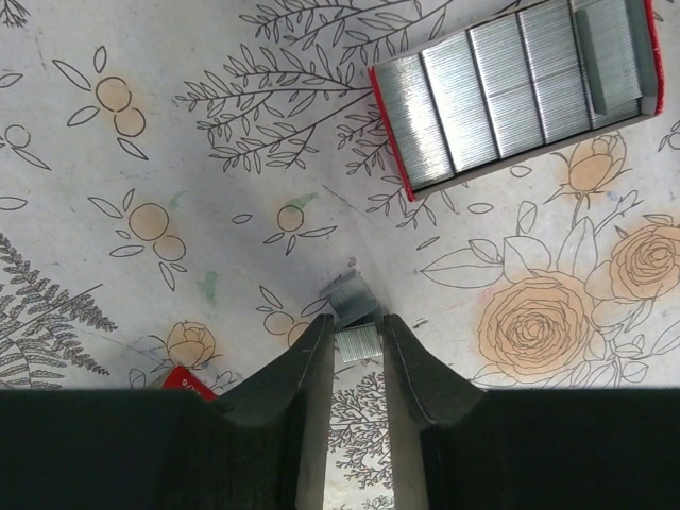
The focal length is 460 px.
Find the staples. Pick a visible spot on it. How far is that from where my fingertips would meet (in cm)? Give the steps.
Where the fingertips would meet: at (360, 317), depth: about 14.9 cm
Staples: at (358, 346), depth: about 15.4 cm
Forward = object depth - fingertip depth = 15.4 - 14.9 = 0.5 cm
Right of the fingertips: about -0.1 cm
Down from the fingertips: about 1.1 cm
Total distance = sqrt(forward^2 + right^2 + down^2) = sqrt(0.5^2 + (-0.1)^2 + 1.1^2) = 1.2 cm
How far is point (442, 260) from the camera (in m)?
0.144
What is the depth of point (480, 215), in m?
0.139
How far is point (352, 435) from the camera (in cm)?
17.0
